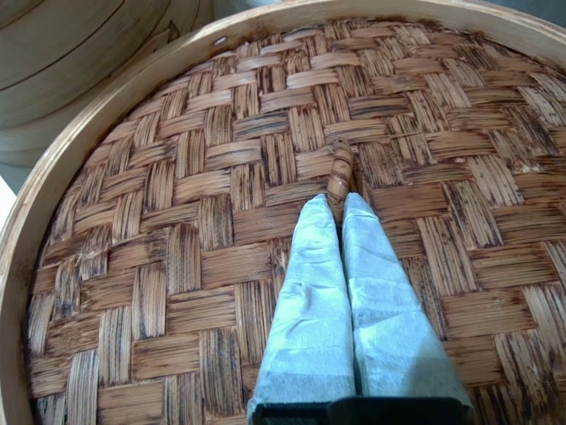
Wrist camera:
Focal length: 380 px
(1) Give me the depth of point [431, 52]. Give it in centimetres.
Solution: 18.5
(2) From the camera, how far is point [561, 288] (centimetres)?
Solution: 13.1
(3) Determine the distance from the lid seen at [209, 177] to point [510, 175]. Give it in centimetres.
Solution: 12.7
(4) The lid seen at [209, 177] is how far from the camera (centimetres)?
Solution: 16.2
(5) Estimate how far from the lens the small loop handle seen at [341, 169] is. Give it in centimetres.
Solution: 15.6
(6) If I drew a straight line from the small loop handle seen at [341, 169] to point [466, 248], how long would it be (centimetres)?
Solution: 5.9
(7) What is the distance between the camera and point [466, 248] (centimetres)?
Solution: 14.3
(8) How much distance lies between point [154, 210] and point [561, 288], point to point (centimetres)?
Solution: 16.0
